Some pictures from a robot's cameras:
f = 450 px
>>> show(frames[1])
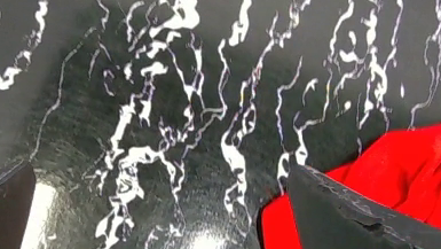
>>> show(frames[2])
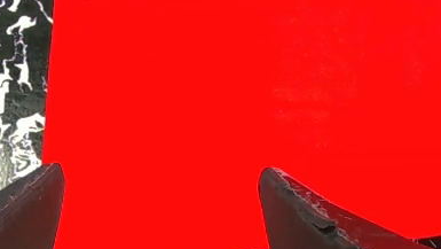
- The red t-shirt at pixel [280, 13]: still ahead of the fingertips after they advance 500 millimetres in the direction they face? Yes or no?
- no
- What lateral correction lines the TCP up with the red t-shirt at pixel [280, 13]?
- 98 millimetres right
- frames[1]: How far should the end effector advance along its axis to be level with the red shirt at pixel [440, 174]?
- about 134 millimetres
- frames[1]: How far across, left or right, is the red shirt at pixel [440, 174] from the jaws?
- 239 millimetres right
